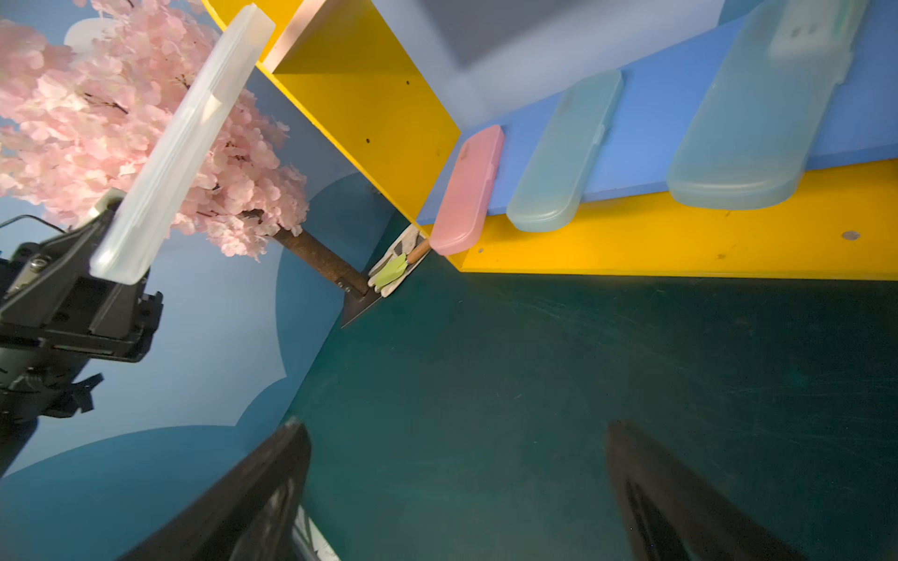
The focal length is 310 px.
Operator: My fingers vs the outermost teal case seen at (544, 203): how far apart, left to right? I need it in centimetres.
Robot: 9.1 centimetres right.
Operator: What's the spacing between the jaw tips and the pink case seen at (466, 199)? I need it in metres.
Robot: Approximately 0.352 metres.
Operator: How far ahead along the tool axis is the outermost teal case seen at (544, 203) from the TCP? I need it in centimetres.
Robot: Approximately 25.8 centimetres.
